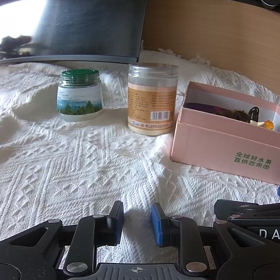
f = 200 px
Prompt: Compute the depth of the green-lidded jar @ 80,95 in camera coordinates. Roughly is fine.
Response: About 11 inches.

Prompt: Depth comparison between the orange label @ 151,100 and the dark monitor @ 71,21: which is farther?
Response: The dark monitor.

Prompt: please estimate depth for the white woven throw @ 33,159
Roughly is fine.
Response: About 9 inches.

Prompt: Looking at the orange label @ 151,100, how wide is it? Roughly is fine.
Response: About 3 inches.

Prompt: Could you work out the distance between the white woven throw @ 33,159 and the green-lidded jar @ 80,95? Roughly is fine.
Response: About 5 inches.

